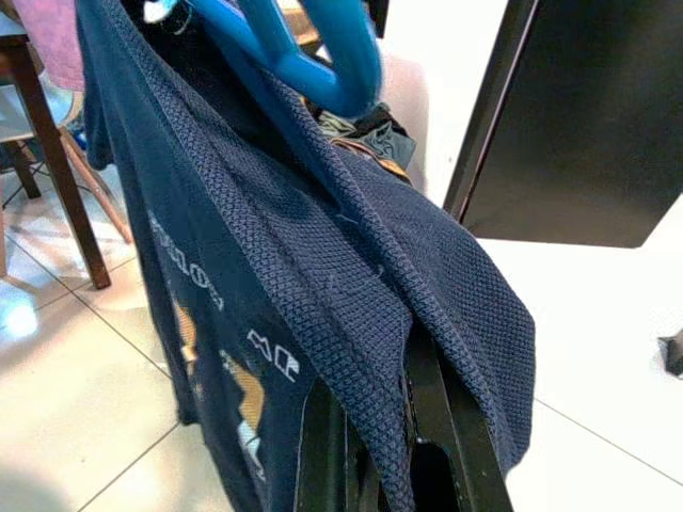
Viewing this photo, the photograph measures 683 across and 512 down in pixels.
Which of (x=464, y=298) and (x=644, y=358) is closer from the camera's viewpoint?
(x=464, y=298)

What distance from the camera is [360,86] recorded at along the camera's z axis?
82mm

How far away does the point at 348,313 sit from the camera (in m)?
0.07

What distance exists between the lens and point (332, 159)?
9.8 centimetres

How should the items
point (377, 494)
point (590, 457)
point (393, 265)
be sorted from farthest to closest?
point (590, 457), point (393, 265), point (377, 494)

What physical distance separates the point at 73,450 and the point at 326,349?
98.6cm

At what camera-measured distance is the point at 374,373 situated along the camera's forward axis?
0.07 m

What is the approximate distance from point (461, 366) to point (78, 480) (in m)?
0.96

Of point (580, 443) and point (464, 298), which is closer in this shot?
point (464, 298)

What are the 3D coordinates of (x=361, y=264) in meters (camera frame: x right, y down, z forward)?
(0.004, 0.003, 0.088)

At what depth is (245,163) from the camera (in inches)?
3.99

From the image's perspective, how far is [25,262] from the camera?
1.18 metres

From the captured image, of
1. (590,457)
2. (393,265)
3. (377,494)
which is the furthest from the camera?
(590,457)

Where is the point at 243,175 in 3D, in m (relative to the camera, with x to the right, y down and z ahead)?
(-0.023, -0.017, 0.100)

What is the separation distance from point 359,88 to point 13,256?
4.783 feet

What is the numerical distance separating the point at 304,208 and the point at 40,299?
49.44 inches

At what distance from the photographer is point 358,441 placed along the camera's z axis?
6.5cm

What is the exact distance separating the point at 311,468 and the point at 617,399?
3.516ft

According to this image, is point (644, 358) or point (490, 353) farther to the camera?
point (644, 358)

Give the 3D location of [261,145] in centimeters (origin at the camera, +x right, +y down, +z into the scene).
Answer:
(-2.1, -2.6, 10.9)

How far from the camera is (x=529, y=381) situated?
0.12 m

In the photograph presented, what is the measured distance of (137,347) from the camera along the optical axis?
989 millimetres
